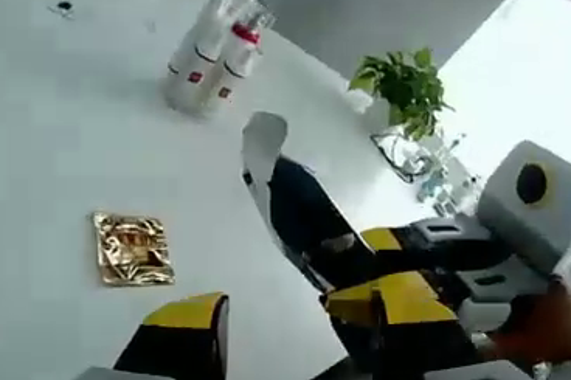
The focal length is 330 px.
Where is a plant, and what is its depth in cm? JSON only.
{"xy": [411, 87], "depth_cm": 112.6}
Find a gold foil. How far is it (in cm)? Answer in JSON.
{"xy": [132, 248], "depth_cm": 22.4}
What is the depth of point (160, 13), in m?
0.611
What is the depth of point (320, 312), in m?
0.322
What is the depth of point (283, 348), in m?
0.253
